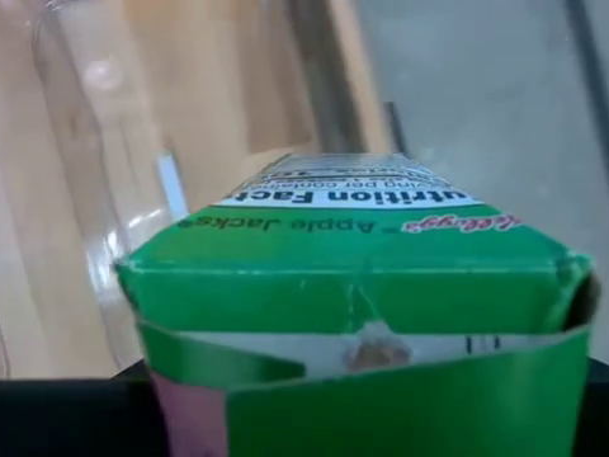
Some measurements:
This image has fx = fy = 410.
What's the camera depth reading for the spot at 600,165?
A) 125.6 cm
B) 74.1 cm

A

Tell me the distance from the viewpoint to the spot at 37,314.
A) 22.8 cm
B) 45.6 cm

A

Give an estimate of the distance between the spot at 29,29 and the spot at 168,92.
A) 12.6 cm
B) 8.1 cm

B

The spot at 168,92 closer than 40 cm to the lens?
A) No
B) Yes

B

What's the length of the vector from the spot at 355,80 to the spot at 600,165?
A) 255.9 cm
B) 134.3 cm

B

What's the depth of the spot at 355,80 in this frame?
A) 46.9 cm
B) 25.2 cm

B

Distance of the spot at 103,269 from the lens?
A) 40.6 cm
B) 7.8 cm
C) 23.5 cm
D) 13.6 cm

C

